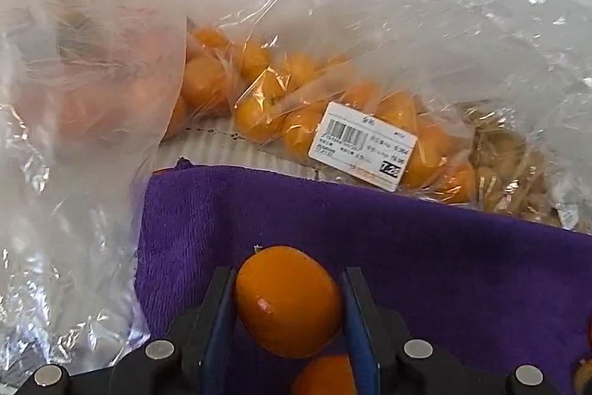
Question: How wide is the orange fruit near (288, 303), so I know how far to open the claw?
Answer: 1.1 in

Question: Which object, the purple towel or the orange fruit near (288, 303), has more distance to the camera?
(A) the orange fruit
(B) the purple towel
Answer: B

